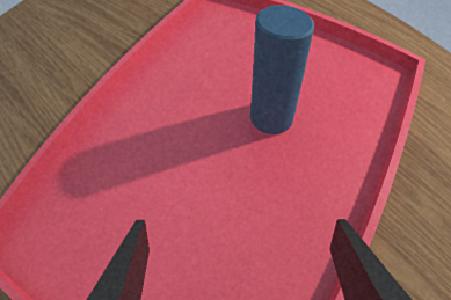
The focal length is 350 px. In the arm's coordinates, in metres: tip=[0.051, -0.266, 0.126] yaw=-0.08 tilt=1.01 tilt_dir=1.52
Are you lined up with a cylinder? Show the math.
Cylinder: at (278, 66)
Going straight down, the gripper lands at: (238, 269)
Gap right in the picture ~ 0.022 m
Gap up in the picture ~ 0.086 m
Picture right, in the arm's axes = (cos(yaw), sin(yaw)) = (cos(-0.08), sin(-0.08)) = (0.997, -0.080)
Picture up, in the arm's axes = (-sin(yaw), cos(yaw)) = (0.080, 0.997)
Move = gap right * picture right + gap up * picture up = 0.022 * (0.997, -0.080) + 0.086 * (0.080, 0.997) = (0.029, 0.084) m
New position = tip + move = (0.051, -0.266) + (0.029, 0.084) = (0.080, -0.182) m
Length of the move = sqrt(0.029**2 + 0.084**2) = 0.089 m
Lined up (within 0.02 m)? 0.089 >= 0.02, so no
